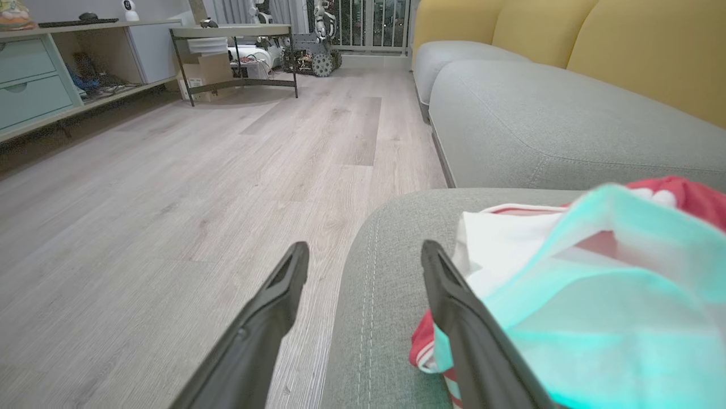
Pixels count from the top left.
Looking through the camera, the spot at pixel [481, 90] is about 827 mm away.
The distance of the spot at pixel [543, 38] from the spot at pixel [88, 184] is about 2204 mm.
From the lens, the spot at pixel [88, 184] is about 1071 mm away.
Along the camera's viewing axis, the spot at pixel [354, 376] is 192 mm out.
Of the two, the spot at pixel [329, 241] and the spot at pixel [343, 315], the farther is the spot at pixel [329, 241].
